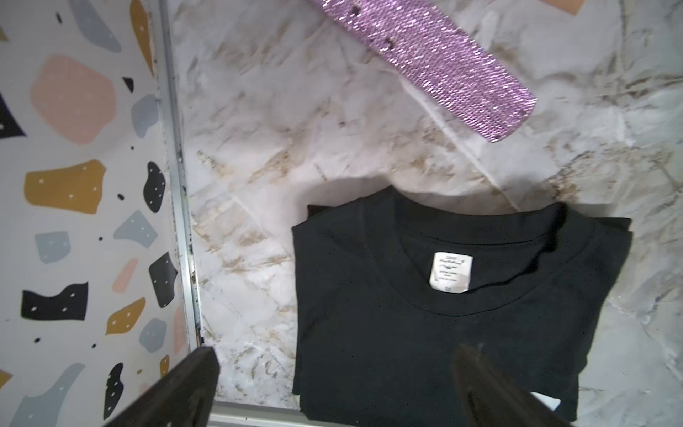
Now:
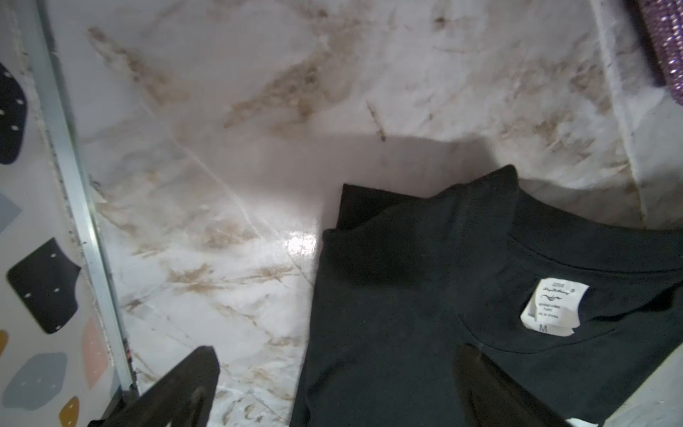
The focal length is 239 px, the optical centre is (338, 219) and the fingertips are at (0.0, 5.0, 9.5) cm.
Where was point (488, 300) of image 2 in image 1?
[405, 271]
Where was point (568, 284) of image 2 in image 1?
[459, 257]
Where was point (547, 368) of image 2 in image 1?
[478, 331]
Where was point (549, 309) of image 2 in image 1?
[448, 275]
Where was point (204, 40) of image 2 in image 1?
[239, 148]
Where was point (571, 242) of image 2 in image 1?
[444, 226]
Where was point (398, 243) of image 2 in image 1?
[332, 233]
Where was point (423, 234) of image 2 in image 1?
[344, 226]
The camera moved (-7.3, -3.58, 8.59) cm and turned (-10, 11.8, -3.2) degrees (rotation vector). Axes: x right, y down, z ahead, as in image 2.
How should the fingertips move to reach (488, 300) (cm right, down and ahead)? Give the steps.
Same point in image 1: (405, 271)
Lens distortion: small
Without the rotation = (405, 271) rotated by (10, -11.8, 3.2) degrees = (351, 229)
Parallax in x = 351 - 488 = -137 px
Pixels from centre = 351 - 338 = 13 px
Depth = (focal length * move right - pixels from centre * move ahead) / parallax = (239 * (-7.3) - 13 * 8.59) / (-137) = (-1744.7 - 111.67) / (-137) = -1856.37 / (-137) = 13.6 cm
Right of the camera ~ 8.6 cm
Down from the camera ~ 4.3 cm
Offset = (right, down, depth) - fingertips = (8.6, 4.3, 13.6) - (0.0, 5.0, 9.5) = (8.6, -0.7, 4.1) cm
Would the fingertips close on that exact spot? no
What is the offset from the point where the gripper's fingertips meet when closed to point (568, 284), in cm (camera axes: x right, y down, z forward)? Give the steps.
Same point in image 1: (459, 257)
Lens distortion: small
Without the rotation = (459, 257) rotated by (10, -11.8, 3.2) degrees = (400, 218)
Parallax in x = 400 - 568 = -168 px
Pixels from centre = 400 - 338 = 62 px
Depth = (focal length * move right - pixels from centre * move ahead) / parallax = (239 * (-7.3) - 62 * 8.59) / (-168) = (-1744.7 - 532.58) / (-168) = -2277.28 / (-168) = 13.6 cm
Right of the camera ~ 13.2 cm
Down from the camera ~ 3.4 cm
Offset = (right, down, depth) - fingertips = (13.2, 3.4, 13.6) - (0.0, 5.0, 9.5) = (13.2, -1.6, 4.1) cm
Would the fingertips close on that exact spot? no
